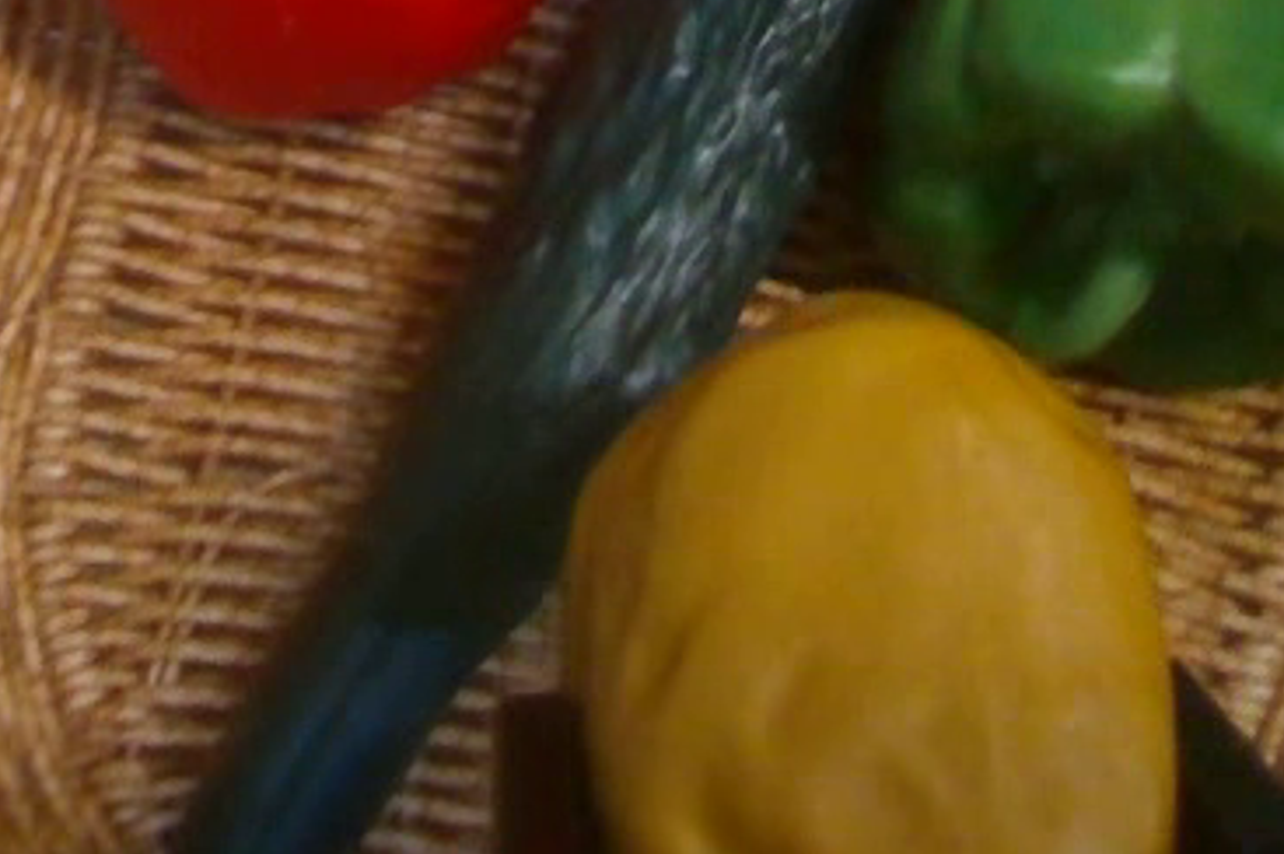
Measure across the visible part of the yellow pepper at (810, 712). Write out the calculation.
True size ≈ 4.5 cm
Edge pixels: (583, 723), (1174, 696)
Size in pixels = √((1174 - 583)² + (723 - 696)²) = 592 px
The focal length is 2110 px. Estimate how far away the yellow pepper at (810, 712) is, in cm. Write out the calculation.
Distance = focal length · true size / size in pixels = 2110 · 4.5 / 592 = 16.0 cm
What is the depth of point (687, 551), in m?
0.169
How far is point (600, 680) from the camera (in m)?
0.172
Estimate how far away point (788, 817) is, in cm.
15.7
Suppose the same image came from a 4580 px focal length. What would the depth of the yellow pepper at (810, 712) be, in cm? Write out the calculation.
Distance = focal length · true size / size in pixels = 4580 · 4.5 / 592 = 34.8 cm
